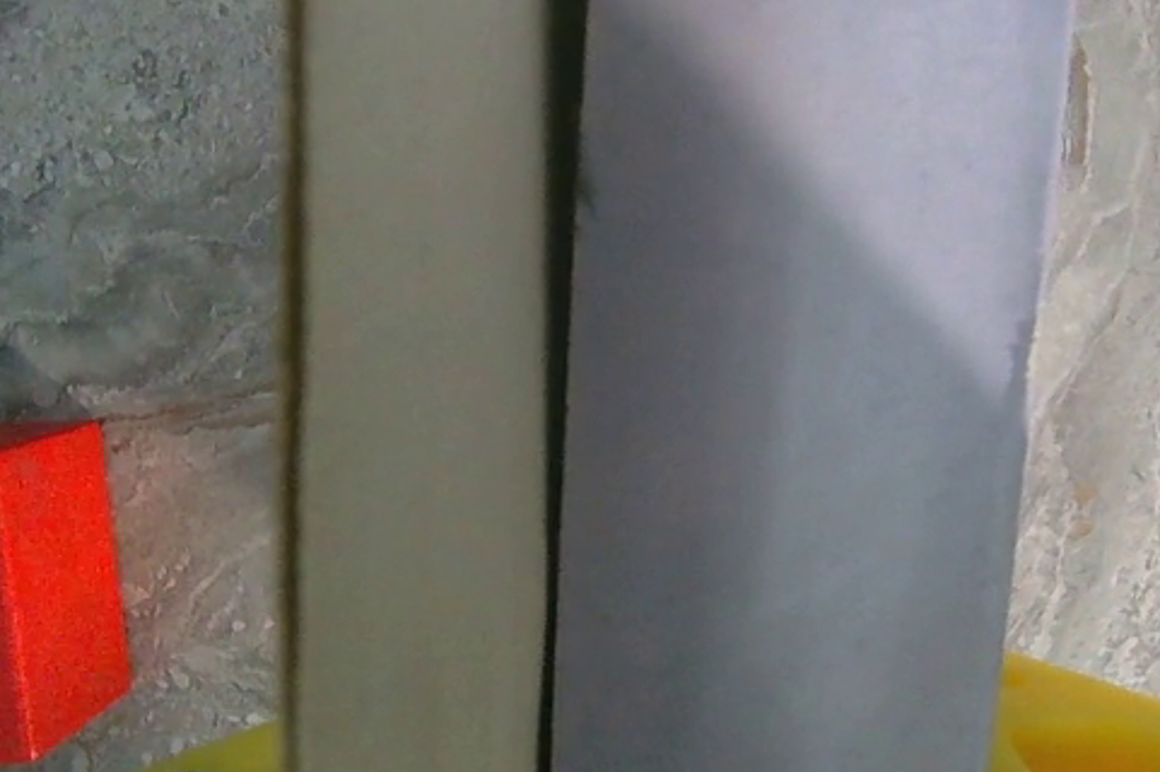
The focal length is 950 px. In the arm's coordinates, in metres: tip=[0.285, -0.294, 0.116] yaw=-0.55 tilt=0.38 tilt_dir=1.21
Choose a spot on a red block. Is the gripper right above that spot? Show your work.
Red block: at (30, 633)
Going straight down, the gripper lands at: (726, 683)
Error right in the picture ≈ -0.136 m
Error up in the picture ≈ -0.026 m (measured in the arm's xy plane; from this camera angle, the point appears above the landing spot)
Picture right, in the arm's axes = (cos(yaw), sin(yaw)) = (cos(-0.55), sin(-0.55)) = (0.853, -0.523)
Picture up, in the arm's axes = (-sin(yaw), cos(yaw)) = (0.523, 0.853)
Move = error right × picture right + error up × picture up = -0.136 × (0.853, -0.523) + (-0.026) × (0.523, 0.853) = (-0.130, 0.049) m
New position = tip + move = (0.285, -0.294) + (-0.130, 0.049) = (0.155, -0.245) m
Length of the move = √((-0.130)² + 0.049²) = 0.139 m
Lined up (within 0.02 m)? 0.139 ≥ 0.02, so no
